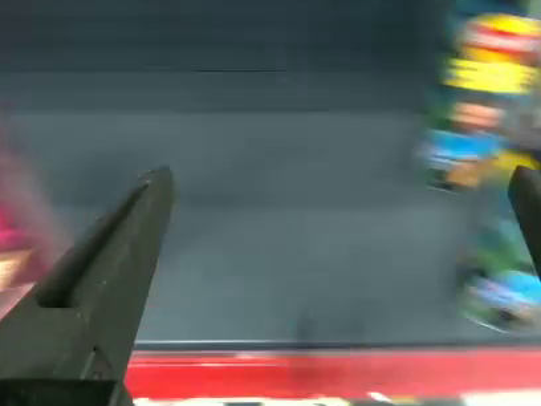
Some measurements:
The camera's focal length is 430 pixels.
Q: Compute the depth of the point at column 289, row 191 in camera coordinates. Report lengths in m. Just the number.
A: 0.439
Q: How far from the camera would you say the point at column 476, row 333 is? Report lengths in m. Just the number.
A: 0.325
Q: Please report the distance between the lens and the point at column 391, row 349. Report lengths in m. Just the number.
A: 0.319
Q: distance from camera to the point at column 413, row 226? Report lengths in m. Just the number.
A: 0.404
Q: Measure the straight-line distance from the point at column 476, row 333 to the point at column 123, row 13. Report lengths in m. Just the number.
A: 0.459
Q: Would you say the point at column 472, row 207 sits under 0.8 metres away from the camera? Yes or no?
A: Yes.
